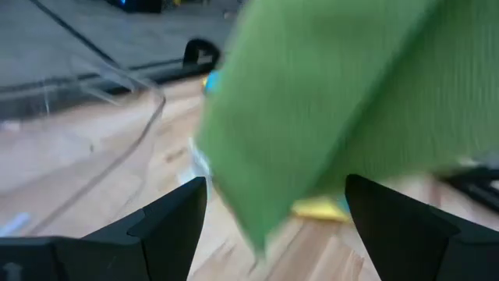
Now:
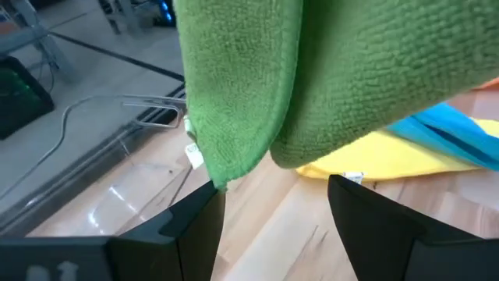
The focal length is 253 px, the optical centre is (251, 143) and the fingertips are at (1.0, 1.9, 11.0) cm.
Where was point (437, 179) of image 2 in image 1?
[328, 224]
